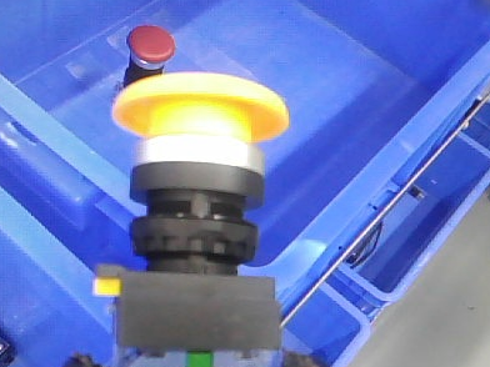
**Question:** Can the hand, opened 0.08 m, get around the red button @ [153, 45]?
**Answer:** Yes.

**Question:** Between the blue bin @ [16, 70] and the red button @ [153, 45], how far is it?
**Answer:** 0.111 m.

